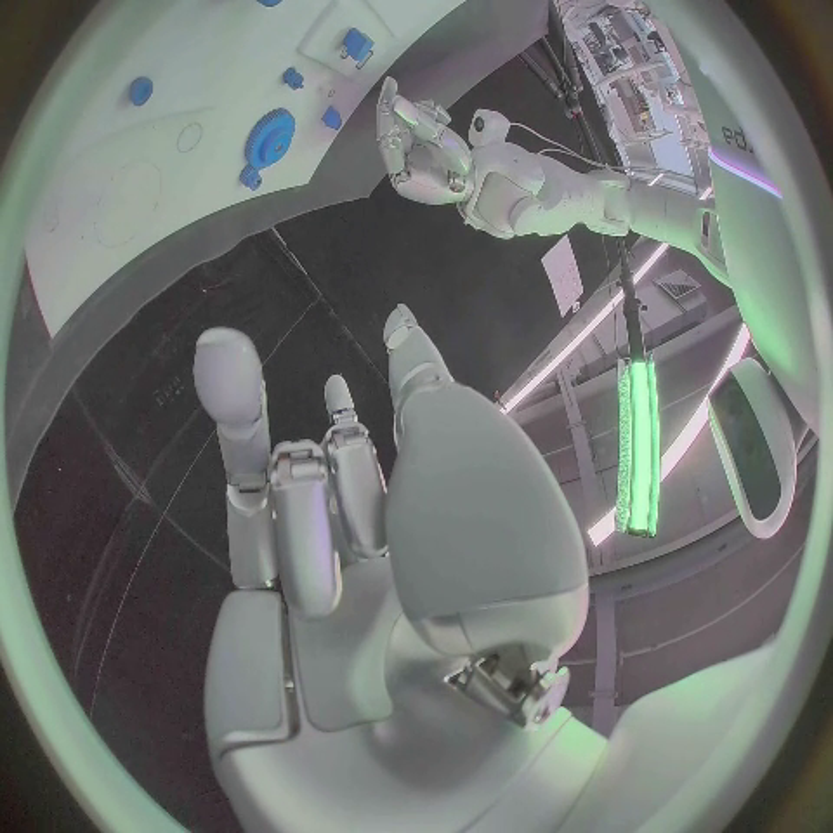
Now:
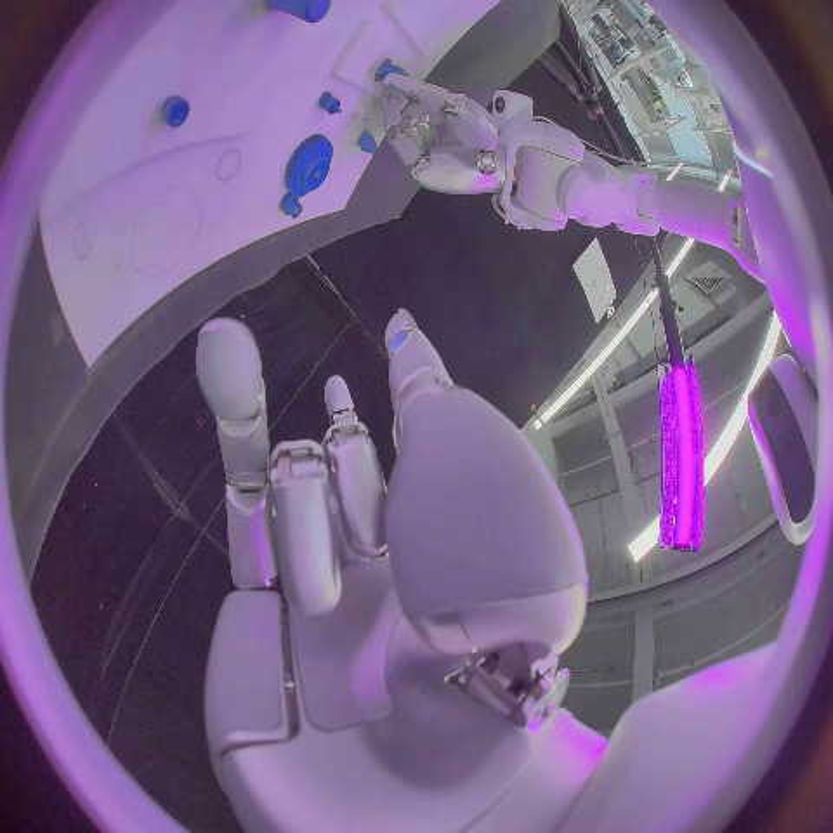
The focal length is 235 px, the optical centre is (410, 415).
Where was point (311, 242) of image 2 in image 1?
[273, 215]
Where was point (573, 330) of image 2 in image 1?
[539, 322]
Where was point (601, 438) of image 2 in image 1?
[563, 428]
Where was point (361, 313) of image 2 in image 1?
[327, 291]
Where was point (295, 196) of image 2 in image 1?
[256, 169]
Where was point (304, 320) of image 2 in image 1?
[268, 296]
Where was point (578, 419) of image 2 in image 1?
[542, 408]
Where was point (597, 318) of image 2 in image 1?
[563, 312]
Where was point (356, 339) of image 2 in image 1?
[320, 318]
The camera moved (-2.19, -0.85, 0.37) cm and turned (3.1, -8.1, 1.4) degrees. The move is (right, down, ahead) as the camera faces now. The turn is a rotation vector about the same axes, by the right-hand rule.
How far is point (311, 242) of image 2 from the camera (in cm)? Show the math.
Match in image 1: (273, 215)
Lens distortion: too large to triangulate
Depth ≈ 35.3 cm
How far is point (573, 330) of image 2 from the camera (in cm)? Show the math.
Match in image 1: (539, 322)
Lens distortion: too large to triangulate
Depth ≈ 104.6 cm
